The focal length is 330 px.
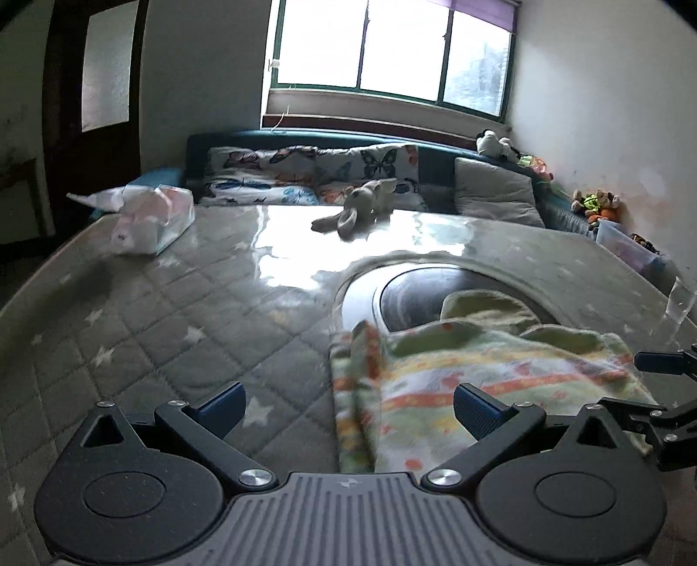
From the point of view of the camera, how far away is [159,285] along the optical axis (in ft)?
1.012

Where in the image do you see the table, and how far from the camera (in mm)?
[174, 314], 274 mm

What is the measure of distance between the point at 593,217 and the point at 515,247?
1.560 meters

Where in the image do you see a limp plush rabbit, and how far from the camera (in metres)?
[357, 207], 0.516 metres

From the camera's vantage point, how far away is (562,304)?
0.371 meters

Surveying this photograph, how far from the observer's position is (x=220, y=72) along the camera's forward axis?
137.1cm

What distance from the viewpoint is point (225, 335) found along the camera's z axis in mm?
260

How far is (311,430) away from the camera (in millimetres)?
195

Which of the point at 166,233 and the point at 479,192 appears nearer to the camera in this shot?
the point at 166,233

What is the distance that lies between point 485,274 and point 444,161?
163.8 cm

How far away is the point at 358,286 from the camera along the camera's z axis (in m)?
0.350

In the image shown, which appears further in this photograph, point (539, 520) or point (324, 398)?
point (324, 398)

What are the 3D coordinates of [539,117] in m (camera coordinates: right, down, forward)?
(1.536, -1.545, 1.981)

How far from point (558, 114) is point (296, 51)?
2.087 m

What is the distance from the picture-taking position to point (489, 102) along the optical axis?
7.684 feet

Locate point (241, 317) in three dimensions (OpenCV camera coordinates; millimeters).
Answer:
(-100, 9, 283)

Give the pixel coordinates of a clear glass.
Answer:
(680, 301)

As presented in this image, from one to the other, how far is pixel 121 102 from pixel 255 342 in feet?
8.143

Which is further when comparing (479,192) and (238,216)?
(479,192)

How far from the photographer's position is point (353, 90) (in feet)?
7.154

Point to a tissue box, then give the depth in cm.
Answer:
[153,222], 34.4 cm
